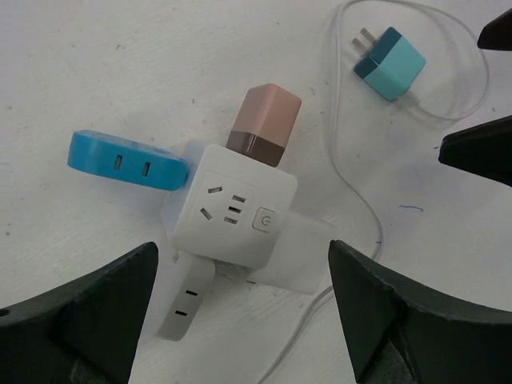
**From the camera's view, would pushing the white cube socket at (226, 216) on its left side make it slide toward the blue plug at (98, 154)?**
No

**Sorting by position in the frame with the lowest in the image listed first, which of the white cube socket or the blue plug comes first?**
The white cube socket

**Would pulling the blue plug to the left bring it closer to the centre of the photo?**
No

